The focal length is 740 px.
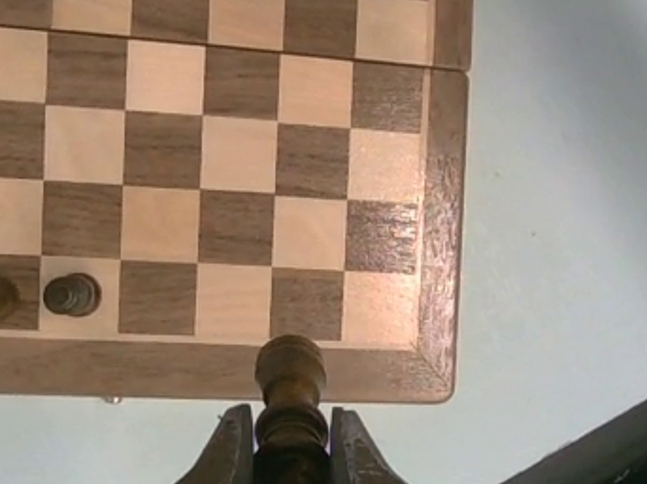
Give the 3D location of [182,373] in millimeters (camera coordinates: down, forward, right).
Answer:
(54, 294, -57)

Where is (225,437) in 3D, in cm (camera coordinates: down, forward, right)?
(3.3, 12.2, -1.7)

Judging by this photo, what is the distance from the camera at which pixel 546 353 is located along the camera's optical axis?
351 mm

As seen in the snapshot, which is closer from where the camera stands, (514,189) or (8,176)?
(8,176)

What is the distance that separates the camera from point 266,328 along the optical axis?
0.989ft

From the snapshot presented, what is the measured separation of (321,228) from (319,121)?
44 millimetres

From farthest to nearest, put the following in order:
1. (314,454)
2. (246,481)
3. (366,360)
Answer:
1. (366,360)
2. (314,454)
3. (246,481)

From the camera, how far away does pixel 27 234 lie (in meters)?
0.285

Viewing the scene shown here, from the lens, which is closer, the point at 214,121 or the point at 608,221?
the point at 214,121

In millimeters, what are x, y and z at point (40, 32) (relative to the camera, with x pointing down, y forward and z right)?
(-81, 292, -110)

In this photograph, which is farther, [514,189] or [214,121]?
[514,189]

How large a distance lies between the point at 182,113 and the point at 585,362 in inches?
8.68

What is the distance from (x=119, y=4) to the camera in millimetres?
299

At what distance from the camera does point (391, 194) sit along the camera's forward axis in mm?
315

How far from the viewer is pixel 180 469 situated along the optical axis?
31.3 centimetres

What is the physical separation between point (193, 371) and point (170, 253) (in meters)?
0.049

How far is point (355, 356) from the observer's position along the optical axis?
12.12 inches

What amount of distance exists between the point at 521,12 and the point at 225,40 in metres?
0.145

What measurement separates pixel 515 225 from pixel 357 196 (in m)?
0.087

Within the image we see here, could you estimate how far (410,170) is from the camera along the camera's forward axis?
31.7 centimetres

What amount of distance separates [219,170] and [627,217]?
0.655 ft

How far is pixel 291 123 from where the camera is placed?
30.9 centimetres

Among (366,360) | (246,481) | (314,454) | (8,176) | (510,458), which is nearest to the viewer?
(246,481)
